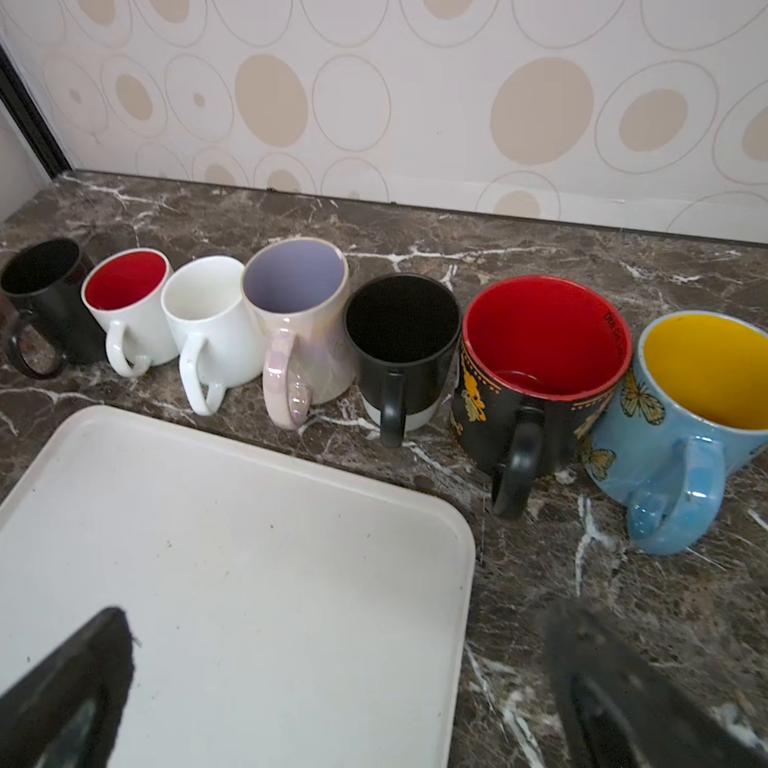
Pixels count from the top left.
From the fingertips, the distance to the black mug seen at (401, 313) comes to 11 inches.
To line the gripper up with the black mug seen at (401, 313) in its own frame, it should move 2 inches right and 1 inch down.
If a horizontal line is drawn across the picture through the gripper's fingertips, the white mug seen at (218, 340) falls above it.
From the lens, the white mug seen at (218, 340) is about 15 inches away.
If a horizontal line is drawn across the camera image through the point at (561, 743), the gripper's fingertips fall above it.
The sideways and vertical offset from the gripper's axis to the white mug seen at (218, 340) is 4 inches left and 2 inches down.
